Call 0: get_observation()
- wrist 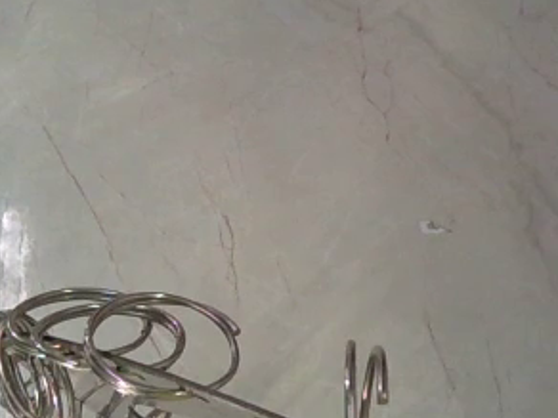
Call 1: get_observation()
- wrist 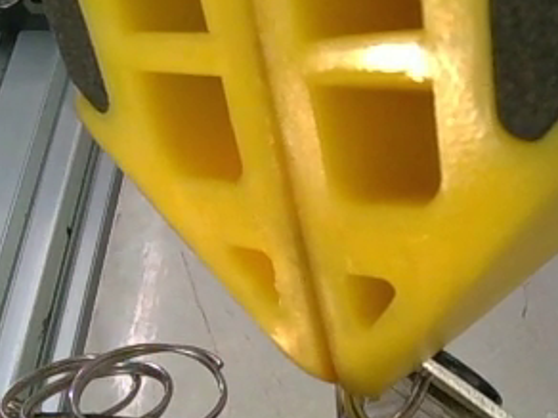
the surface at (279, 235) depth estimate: 2.6 inches
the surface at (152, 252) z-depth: 11.2 inches
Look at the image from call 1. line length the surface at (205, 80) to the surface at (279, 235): 0.7 inches
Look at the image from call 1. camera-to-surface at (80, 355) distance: 10.0 inches
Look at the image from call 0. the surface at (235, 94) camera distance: 11.3 inches
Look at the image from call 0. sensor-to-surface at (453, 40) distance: 11.6 inches
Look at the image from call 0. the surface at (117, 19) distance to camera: 11.9 inches
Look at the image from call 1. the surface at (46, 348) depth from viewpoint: 10.8 inches
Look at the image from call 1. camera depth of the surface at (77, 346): 10.7 inches
